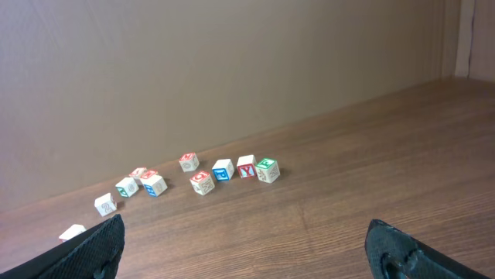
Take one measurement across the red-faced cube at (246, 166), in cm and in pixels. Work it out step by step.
Actual size ≈ 4.0 cm
Endpoints: (245, 155), (248, 177)
Apparent size = √((248 - 245)² + (177 - 155)²) = 22 px
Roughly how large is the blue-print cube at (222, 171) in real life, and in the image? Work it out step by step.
Actual size ≈ 4.1 cm
Endpoints: (221, 159), (224, 180)
Apparent size = √((224 - 221)² + (180 - 159)²) = 21 px
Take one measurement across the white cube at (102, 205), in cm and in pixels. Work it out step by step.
Actual size ≈ 3.4 cm
Endpoints: (97, 209), (113, 200)
Apparent size = √((113 - 97)² + (209 - 200)²) = 18 px
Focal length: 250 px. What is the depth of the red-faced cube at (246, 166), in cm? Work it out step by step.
Distance = focal length · actual size / apparent size = 250 · 4.0 / 22 = 45.5 cm
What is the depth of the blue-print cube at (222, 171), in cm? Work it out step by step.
Distance = focal length · actual size / apparent size = 250 · 4.1 / 21 = 48.8 cm
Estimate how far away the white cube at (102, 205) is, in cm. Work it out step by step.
Distance = focal length · actual size / apparent size = 250 · 3.4 / 18 = 47.2 cm
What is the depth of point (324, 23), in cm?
54.2
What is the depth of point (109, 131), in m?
0.60
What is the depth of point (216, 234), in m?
0.36
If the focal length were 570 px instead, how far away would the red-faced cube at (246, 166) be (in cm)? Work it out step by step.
Distance = focal length · actual size / apparent size = 570 · 4.0 / 22 = 103.6 cm
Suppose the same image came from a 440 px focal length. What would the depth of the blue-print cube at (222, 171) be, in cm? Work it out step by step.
Distance = focal length · actual size / apparent size = 440 · 4.1 / 21 = 85.9 cm
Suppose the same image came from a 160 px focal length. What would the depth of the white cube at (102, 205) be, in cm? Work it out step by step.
Distance = focal length · actual size / apparent size = 160 · 3.4 / 18 = 30.2 cm
